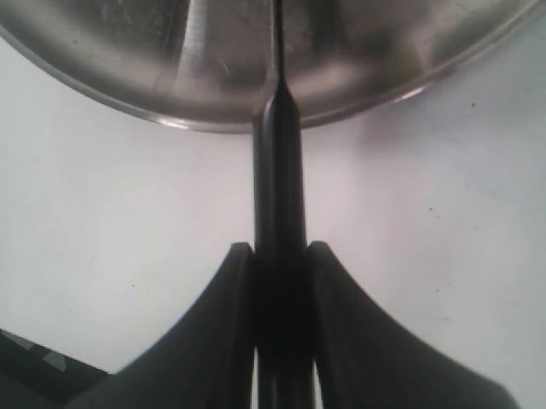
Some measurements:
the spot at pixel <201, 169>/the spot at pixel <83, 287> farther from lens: The spot at pixel <83, 287>
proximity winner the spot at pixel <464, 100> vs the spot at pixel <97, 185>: The spot at pixel <464, 100>
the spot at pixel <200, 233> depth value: 19 centimeters
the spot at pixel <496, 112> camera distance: 15 centimeters
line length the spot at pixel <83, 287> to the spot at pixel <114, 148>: 8 centimeters
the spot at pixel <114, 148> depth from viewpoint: 19 centimeters
